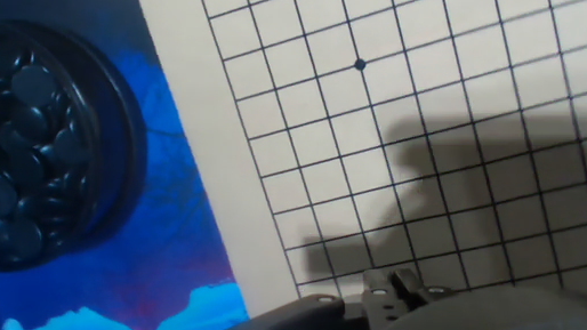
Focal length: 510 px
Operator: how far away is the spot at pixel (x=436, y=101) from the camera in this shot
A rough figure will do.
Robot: approximately 27 centimetres
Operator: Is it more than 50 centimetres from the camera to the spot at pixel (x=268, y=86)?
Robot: nope
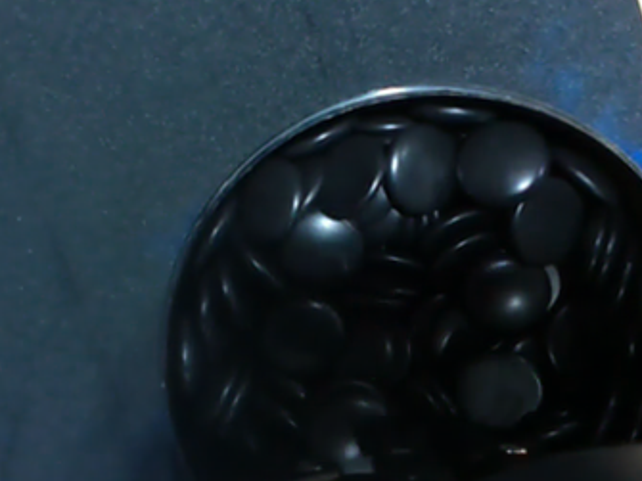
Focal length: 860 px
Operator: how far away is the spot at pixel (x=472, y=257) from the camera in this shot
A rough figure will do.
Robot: approximately 22 centimetres
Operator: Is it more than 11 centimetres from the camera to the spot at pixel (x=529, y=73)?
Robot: yep
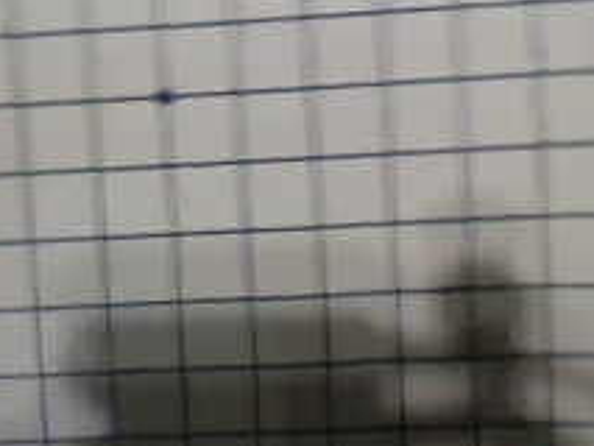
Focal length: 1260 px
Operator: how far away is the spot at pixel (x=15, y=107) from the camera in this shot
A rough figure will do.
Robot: approximately 40 centimetres
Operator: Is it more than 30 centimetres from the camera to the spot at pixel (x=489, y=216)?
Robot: yep
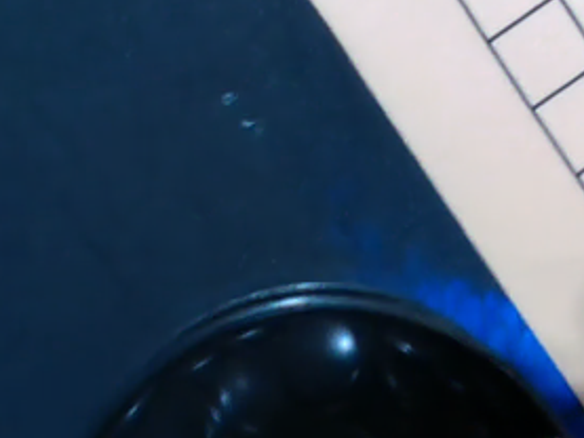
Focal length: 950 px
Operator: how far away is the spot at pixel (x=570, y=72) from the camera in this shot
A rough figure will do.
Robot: approximately 27 centimetres
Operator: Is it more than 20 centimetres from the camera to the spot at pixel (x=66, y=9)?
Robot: yep
